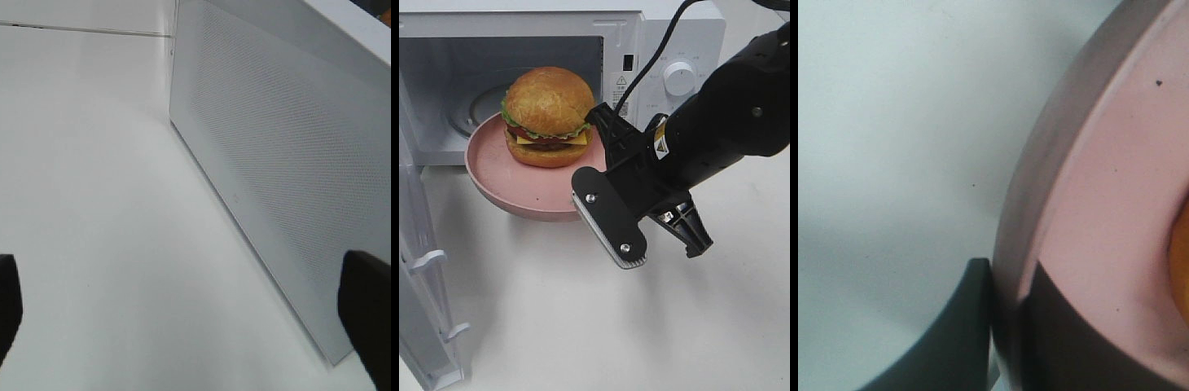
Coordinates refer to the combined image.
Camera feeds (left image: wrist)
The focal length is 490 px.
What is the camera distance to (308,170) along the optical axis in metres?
0.303

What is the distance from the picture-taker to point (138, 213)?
16.96 inches

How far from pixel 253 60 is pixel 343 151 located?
0.328 feet

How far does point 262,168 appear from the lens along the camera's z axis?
35.8cm

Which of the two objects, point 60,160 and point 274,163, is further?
point 60,160

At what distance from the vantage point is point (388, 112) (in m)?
0.229

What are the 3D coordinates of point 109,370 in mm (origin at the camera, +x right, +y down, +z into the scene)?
(-57, 116, 331)

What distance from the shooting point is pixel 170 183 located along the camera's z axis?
1.512 ft

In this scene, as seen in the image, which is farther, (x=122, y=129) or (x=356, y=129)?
(x=122, y=129)

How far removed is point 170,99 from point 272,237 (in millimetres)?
208

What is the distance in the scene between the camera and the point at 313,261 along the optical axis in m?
0.326

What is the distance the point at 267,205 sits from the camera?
366mm

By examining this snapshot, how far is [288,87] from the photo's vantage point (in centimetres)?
30.0

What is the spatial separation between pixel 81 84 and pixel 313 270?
0.361 metres

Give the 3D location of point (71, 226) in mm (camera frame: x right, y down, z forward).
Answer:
(-104, 26, 415)

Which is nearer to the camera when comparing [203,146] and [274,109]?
[274,109]

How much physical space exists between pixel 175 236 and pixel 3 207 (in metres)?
0.149
